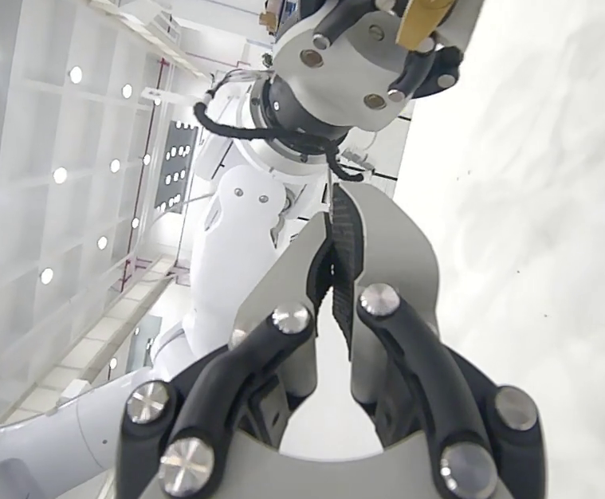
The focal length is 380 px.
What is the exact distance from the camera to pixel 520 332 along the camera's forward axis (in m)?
0.284

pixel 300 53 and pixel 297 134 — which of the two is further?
pixel 297 134

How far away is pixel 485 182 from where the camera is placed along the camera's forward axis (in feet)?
1.183

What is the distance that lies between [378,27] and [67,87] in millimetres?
5170

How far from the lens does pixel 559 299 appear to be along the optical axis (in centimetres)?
25.0

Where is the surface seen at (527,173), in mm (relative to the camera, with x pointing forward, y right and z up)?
(301, 186, 62)

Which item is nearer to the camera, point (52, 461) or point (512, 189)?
point (512, 189)

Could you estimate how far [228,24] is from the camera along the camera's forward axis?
4.382 meters

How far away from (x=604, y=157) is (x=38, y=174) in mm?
5114

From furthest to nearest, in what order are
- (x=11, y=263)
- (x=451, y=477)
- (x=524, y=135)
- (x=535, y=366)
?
(x=11, y=263) → (x=524, y=135) → (x=535, y=366) → (x=451, y=477)

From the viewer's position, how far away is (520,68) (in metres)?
0.328

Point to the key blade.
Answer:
[328, 181]

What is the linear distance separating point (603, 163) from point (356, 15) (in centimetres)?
19.1

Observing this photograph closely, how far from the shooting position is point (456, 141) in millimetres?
432

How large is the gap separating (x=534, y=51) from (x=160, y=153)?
22.194ft

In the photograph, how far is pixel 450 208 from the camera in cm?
42.4

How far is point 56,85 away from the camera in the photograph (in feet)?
13.208

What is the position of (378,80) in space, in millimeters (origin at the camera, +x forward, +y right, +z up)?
(176, 37, 81)
